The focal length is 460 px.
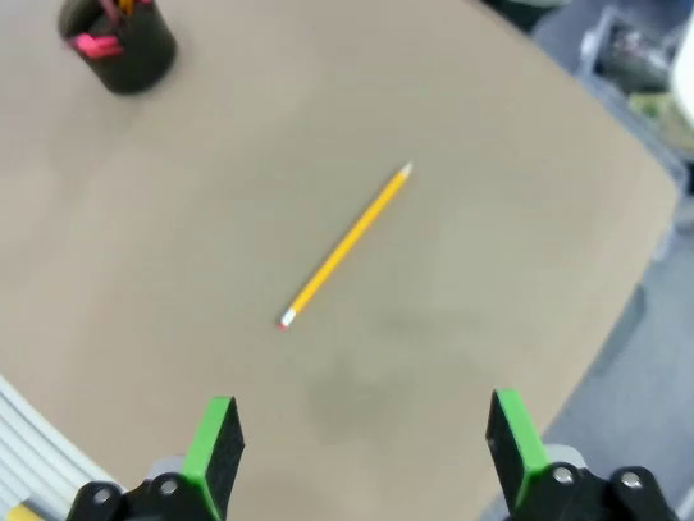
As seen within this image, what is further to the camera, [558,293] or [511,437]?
[558,293]

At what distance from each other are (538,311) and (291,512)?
0.278 meters

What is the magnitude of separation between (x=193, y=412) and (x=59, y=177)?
8.25 inches

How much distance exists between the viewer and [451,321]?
0.364m

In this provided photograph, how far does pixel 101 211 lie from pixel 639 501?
0.348 m

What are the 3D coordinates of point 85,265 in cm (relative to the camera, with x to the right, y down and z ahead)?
(-19.7, 0.3, 31.1)

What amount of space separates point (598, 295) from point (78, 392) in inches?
18.17

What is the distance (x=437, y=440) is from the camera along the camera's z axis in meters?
0.376

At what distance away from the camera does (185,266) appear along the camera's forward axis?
1.065 ft

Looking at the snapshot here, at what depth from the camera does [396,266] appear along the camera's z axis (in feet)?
1.153

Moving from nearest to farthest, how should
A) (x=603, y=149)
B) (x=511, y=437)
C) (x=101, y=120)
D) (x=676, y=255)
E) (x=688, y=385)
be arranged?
(x=511, y=437) < (x=101, y=120) < (x=603, y=149) < (x=676, y=255) < (x=688, y=385)

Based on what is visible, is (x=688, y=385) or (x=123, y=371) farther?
(x=688, y=385)

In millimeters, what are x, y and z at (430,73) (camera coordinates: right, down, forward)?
(65, -146, 338)

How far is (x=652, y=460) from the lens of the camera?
5.121 feet

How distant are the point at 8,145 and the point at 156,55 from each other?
14.2 cm

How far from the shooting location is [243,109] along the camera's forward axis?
0.318 metres

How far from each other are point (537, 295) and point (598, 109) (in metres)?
0.183

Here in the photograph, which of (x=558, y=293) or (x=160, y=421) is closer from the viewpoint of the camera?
(x=160, y=421)

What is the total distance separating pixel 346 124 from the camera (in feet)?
1.090

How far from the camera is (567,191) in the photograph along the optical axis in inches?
14.59

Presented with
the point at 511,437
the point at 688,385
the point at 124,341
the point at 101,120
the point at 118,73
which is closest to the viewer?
the point at 511,437

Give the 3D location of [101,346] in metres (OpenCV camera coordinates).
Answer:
(-0.189, 0.065, 0.320)

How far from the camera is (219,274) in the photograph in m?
0.330
